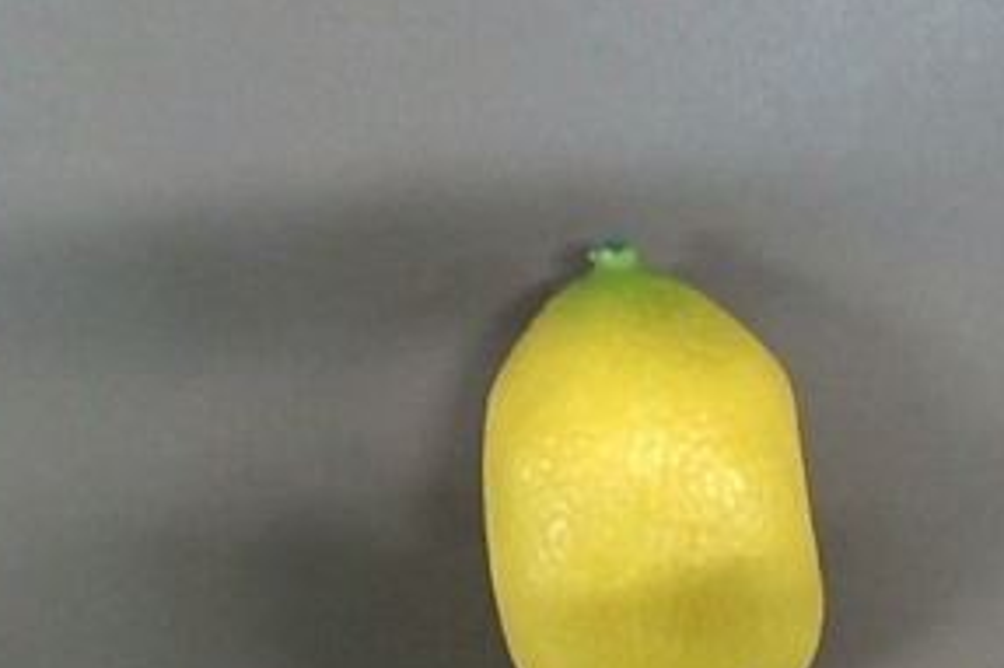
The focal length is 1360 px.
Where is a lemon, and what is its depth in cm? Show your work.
Location: (652, 540)
Opposite edges: (488, 525), (803, 478)
Apparent size = sqrt((803 - 488)^2 + (525 - 478)^2) = 318 px
Physical size: about 5.3 cm
Depth = focal length * physical size / apparent size = 1360 * 5.3 / 318 = 22.7 cm
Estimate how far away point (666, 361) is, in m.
0.222
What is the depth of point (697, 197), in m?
0.269
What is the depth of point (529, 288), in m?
0.271
